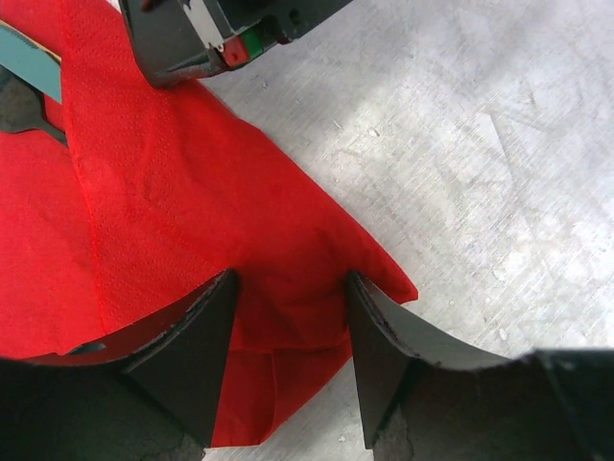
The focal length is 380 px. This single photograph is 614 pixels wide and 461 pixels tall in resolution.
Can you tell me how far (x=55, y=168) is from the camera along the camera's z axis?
14.9cm

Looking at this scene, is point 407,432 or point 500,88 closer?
point 407,432

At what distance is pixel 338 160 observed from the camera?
160 mm

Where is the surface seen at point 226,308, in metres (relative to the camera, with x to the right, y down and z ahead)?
(-0.027, 0.025, 0.130)

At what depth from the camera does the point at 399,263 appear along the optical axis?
15.9cm

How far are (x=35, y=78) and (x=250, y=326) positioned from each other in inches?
5.06

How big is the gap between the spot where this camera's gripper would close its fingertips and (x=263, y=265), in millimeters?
13

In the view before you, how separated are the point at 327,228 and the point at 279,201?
22mm

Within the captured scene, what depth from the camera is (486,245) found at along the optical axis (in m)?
0.161

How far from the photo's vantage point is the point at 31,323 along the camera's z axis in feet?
0.484

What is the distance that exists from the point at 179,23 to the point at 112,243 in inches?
3.28

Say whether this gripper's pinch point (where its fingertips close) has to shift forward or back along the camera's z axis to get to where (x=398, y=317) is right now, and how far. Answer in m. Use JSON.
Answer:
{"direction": "back", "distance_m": 0.054}

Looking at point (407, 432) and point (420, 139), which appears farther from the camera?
point (420, 139)

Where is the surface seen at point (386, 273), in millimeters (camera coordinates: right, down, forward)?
(33, 16, 154)

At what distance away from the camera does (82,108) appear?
14.8 cm

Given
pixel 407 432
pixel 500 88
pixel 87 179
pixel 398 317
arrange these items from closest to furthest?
1. pixel 407 432
2. pixel 398 317
3. pixel 87 179
4. pixel 500 88

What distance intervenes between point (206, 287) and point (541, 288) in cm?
13.9

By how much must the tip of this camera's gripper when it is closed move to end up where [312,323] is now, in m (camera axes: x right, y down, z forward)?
(0.008, 0.018, 0.002)

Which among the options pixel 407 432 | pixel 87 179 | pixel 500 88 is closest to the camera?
pixel 407 432

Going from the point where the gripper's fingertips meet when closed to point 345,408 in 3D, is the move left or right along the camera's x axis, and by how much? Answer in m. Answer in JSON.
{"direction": "right", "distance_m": 0.022}

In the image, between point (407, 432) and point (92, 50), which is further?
point (92, 50)

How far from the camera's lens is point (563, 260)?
16.2 cm

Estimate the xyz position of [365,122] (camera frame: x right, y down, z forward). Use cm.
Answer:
(2.6, -4.8, 16.2)

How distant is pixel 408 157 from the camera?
0.162 m

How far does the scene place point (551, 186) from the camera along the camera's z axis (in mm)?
164

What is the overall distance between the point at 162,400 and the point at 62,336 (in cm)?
9.9

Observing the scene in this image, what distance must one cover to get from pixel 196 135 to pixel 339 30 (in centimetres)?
7.8
